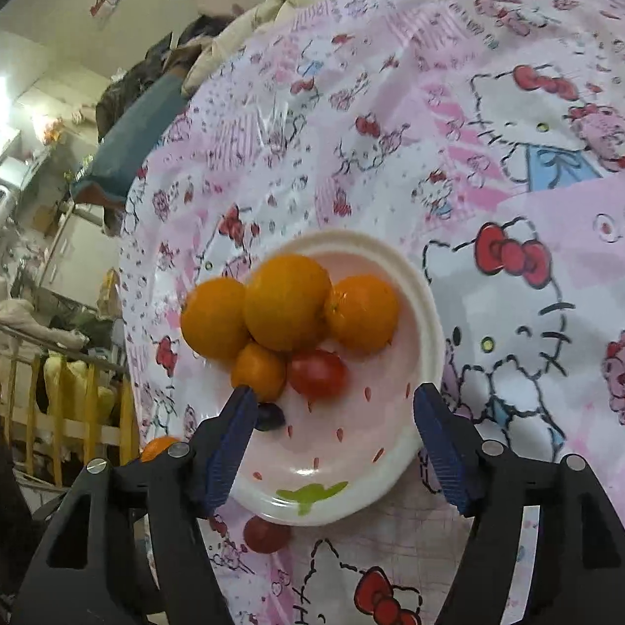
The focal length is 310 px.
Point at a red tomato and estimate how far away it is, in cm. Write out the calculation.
Pixel: (318, 372)
Edge pixels: (314, 349), (320, 398)
Apparent size = √((320 − 314)² + (398 − 349)²) = 49 px
Actual size ≈ 3.0 cm
Depth = focal length × actual size ÷ apparent size = 310 × 3.0 ÷ 49 = 19.0 cm
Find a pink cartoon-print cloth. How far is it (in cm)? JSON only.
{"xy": [545, 146], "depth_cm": 13.4}
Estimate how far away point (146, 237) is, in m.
0.397
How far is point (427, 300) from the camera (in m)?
0.148
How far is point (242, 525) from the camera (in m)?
0.191
